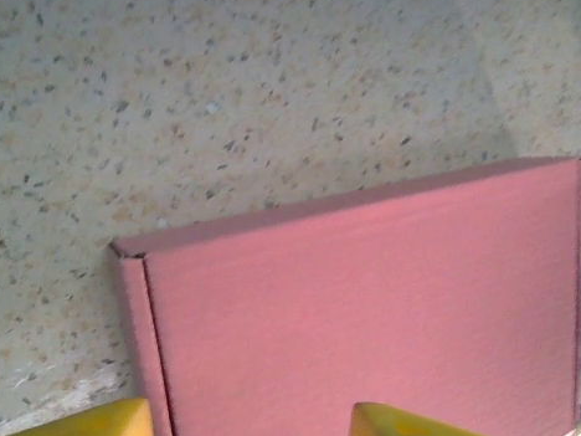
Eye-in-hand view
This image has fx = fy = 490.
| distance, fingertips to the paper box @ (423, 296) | 0.105 meters |
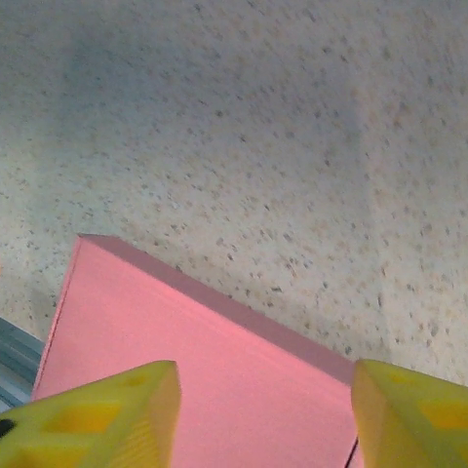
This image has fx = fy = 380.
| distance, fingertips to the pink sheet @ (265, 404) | 0.094 meters |
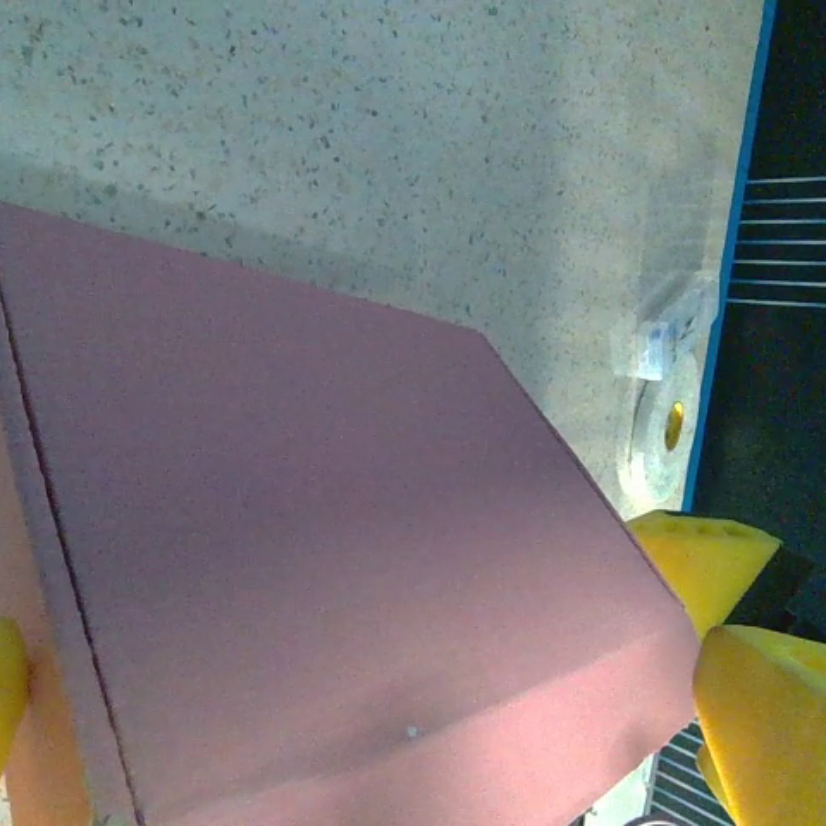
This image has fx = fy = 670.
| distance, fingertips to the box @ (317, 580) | 0.029 meters |
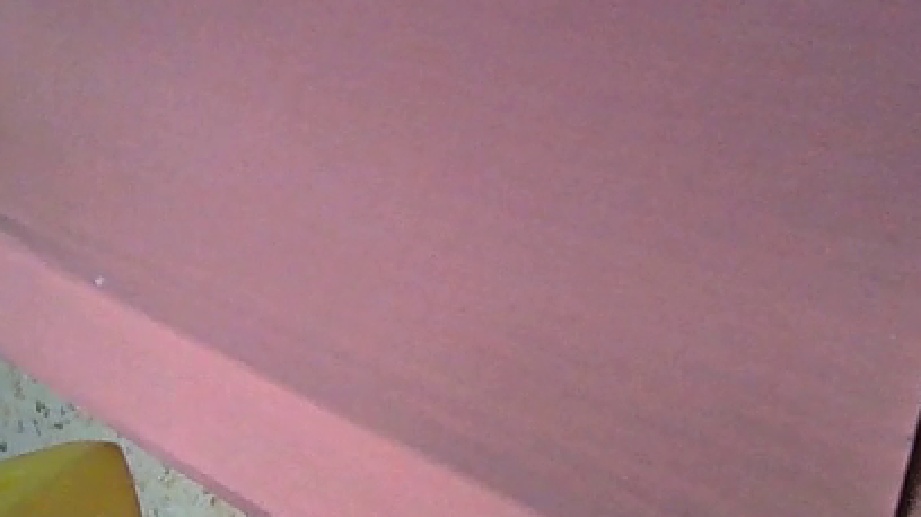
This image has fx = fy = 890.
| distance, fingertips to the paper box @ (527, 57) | 0.053 meters |
